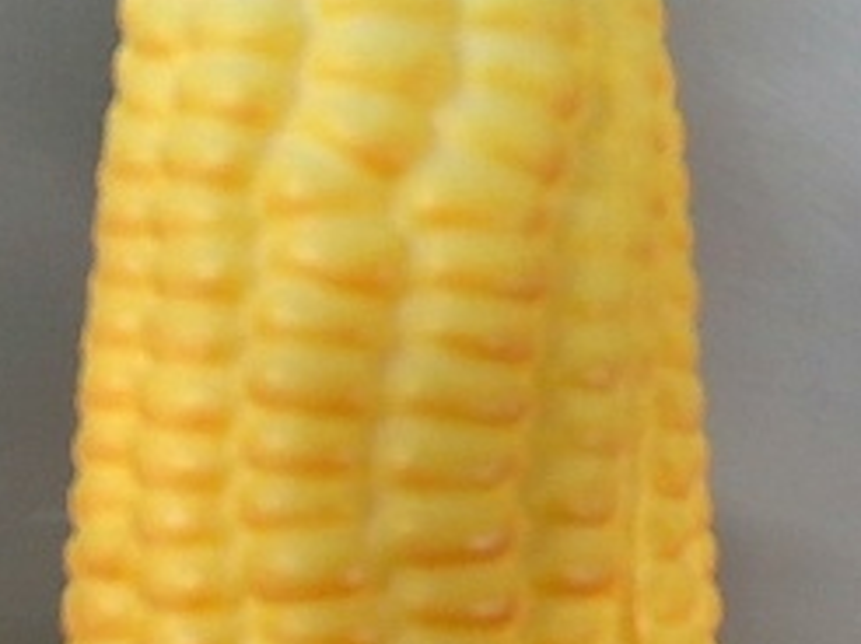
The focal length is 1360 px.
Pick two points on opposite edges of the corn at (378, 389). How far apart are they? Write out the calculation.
Physical size ≈ 4.5 cm
Edges: (83, 395), (695, 383)
Size in the image = √((695 − 83)² + (395 − 383)²) = 612 px
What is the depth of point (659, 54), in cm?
10.1
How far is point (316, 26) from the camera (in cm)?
8.7
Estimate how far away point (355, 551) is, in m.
0.086
